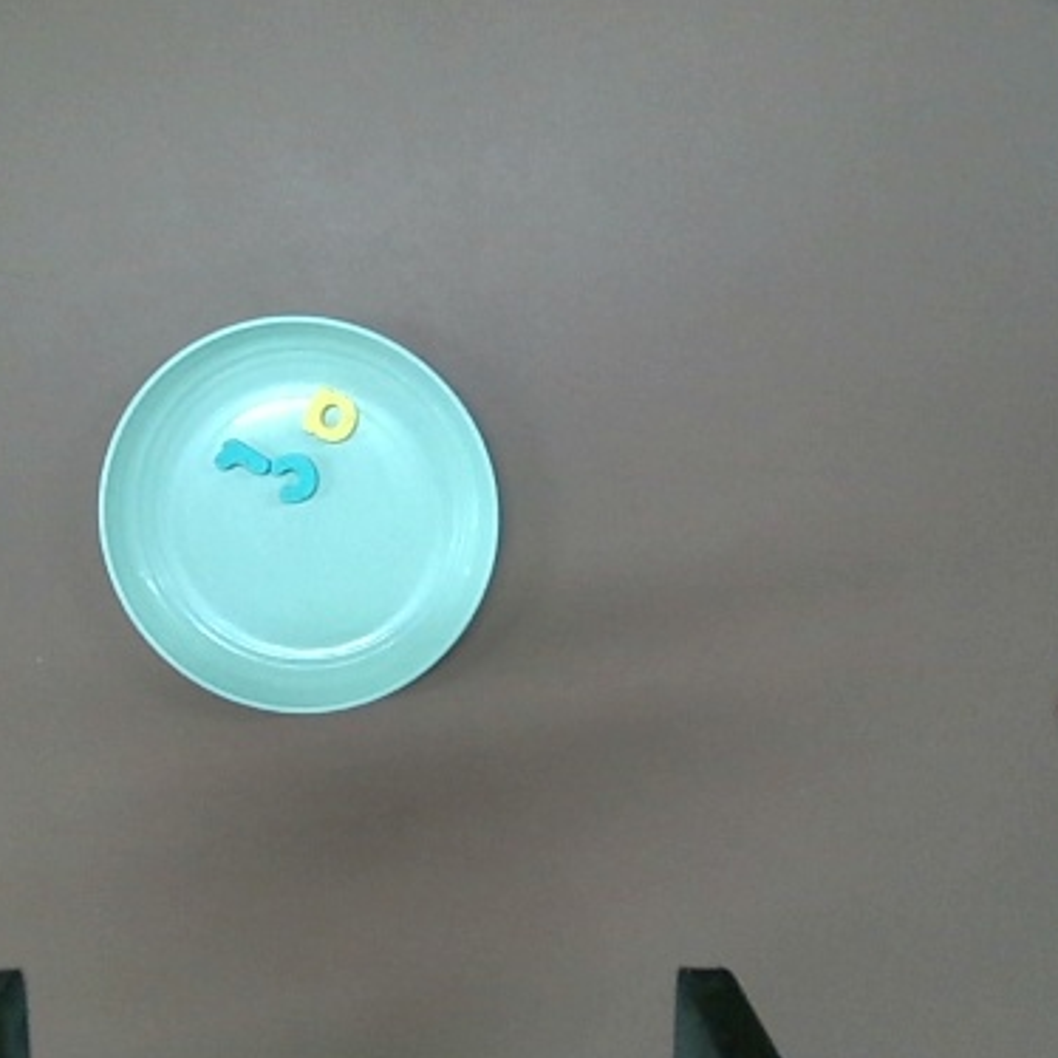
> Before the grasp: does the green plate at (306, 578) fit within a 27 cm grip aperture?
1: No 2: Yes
2: Yes
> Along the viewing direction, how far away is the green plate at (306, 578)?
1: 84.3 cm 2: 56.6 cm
2: 56.6 cm
